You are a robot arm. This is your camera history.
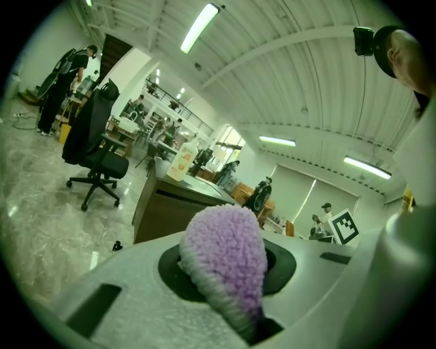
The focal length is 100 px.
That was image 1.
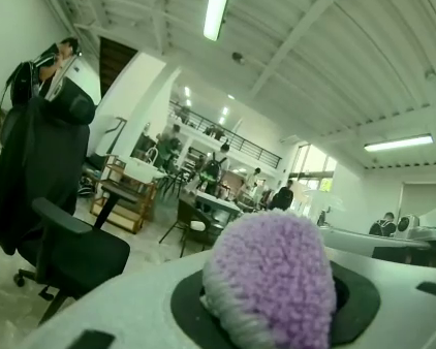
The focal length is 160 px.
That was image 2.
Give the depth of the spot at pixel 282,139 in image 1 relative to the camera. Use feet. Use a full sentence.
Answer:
Measured from the camera, the spot at pixel 282,139 in image 1 is 8.5 ft away.
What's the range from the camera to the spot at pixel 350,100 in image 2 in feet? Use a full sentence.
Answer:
The spot at pixel 350,100 in image 2 appears at a camera distance of 5.5 ft.
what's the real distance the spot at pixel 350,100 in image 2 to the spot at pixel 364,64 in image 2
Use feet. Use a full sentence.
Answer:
Between the spot at pixel 350,100 in image 2 and the spot at pixel 364,64 in image 2, the distance is 2.4 ft.
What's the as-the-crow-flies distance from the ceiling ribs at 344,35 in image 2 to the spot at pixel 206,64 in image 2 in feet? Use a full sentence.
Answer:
In the real scene, the ceiling ribs at 344,35 in image 2 and the spot at pixel 206,64 in image 2 are separated by 8.0 ft, point to point.
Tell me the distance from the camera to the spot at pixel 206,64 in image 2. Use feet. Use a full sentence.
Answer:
The z-distance from the camera to the spot at pixel 206,64 in image 2 is 8.9 ft.
